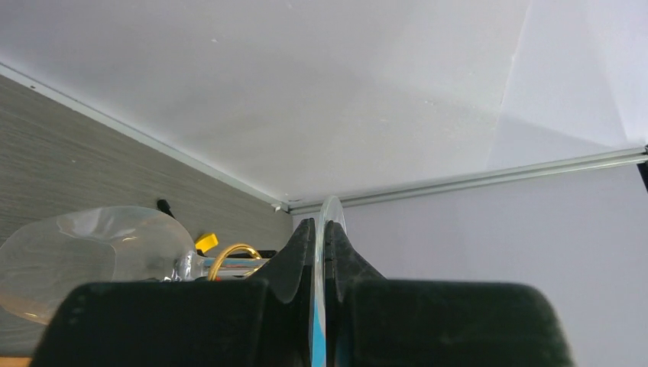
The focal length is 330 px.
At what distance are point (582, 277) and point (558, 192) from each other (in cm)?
21.5

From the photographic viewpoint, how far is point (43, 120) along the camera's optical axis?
1.342ft

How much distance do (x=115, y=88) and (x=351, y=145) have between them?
1.361ft

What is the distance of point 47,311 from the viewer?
0.361 meters

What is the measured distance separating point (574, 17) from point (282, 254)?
48.3 cm

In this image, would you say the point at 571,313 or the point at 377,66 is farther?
the point at 571,313

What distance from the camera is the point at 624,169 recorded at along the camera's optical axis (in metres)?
0.815

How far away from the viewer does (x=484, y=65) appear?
464mm

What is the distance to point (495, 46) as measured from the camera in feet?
1.404

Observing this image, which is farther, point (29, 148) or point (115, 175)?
point (115, 175)

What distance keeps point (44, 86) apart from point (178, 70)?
6.71 inches

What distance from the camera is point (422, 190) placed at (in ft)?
3.129

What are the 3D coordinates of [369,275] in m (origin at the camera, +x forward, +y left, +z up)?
(0.082, -0.011, -0.023)

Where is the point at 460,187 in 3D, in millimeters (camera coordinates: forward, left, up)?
(927, -384, -9)

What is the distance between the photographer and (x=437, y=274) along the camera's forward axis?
0.892m

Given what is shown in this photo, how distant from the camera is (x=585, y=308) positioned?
30.07 inches

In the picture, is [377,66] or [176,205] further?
[176,205]
